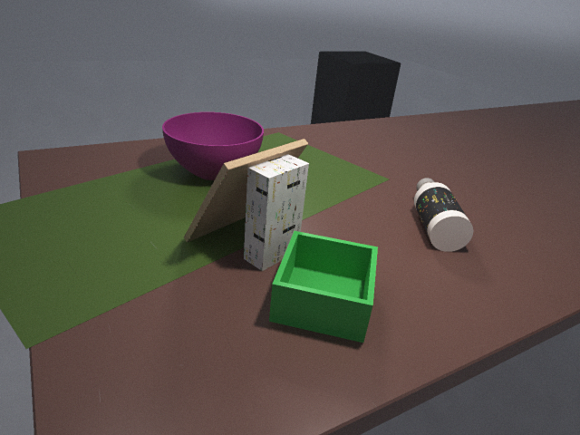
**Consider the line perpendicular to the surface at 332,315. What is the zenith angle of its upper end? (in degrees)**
90

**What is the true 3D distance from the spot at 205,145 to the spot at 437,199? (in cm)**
33.8

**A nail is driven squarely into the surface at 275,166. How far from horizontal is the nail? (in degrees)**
90

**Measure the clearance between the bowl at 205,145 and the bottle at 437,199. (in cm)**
25.4

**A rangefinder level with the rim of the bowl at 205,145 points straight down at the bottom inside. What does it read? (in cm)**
7.6

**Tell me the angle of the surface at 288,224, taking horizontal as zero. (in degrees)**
90

